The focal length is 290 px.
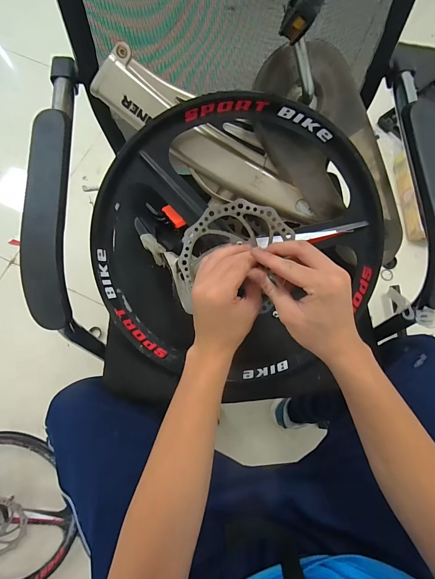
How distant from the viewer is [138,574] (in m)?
0.247

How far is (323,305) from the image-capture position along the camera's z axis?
0.271 metres

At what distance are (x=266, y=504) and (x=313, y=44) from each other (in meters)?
0.624

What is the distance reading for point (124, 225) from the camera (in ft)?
1.854

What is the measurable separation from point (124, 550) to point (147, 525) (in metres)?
0.027

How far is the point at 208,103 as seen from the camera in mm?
373

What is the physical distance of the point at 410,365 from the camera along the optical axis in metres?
0.467

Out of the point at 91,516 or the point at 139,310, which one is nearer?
the point at 91,516

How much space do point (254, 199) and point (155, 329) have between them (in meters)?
0.294

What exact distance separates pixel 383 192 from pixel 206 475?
465 mm

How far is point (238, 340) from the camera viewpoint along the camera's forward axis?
338 mm

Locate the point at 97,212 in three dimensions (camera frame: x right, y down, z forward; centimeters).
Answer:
(-16.6, -10.6, 40.8)

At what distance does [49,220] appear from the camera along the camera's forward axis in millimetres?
340

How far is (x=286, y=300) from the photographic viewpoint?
0.293 metres

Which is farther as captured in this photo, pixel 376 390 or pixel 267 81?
pixel 267 81

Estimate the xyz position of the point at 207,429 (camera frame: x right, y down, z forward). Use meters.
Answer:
(-0.011, 0.148, 0.312)

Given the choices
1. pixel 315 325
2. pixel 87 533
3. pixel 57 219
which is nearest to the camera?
pixel 315 325

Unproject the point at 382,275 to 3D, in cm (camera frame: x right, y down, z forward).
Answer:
(58.3, -5.1, 103.9)

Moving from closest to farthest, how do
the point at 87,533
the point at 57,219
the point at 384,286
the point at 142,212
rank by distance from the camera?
the point at 57,219, the point at 87,533, the point at 142,212, the point at 384,286

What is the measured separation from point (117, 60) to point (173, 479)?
1.666 ft

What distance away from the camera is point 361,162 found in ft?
1.262

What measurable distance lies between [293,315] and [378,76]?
1.365 feet

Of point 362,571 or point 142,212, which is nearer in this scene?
point 362,571
